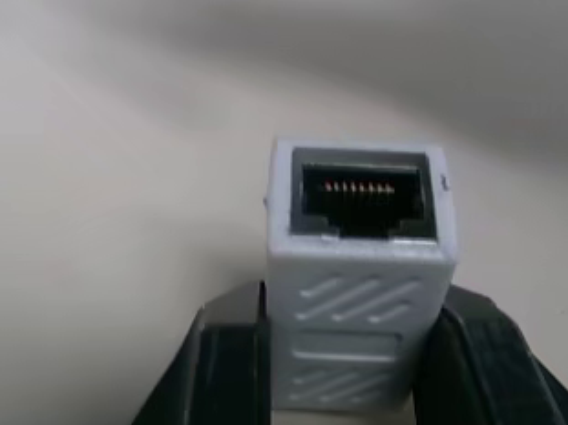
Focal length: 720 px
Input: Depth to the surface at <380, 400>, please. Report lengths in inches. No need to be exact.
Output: Around 4in.
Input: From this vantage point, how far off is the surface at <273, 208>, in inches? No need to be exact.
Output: About 3in.
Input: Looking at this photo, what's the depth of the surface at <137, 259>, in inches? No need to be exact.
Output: 4in from the camera.
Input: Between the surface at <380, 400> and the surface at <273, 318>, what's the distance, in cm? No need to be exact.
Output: 2cm or so.
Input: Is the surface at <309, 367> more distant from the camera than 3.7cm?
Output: Yep.
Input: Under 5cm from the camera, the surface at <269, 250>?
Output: Nope.
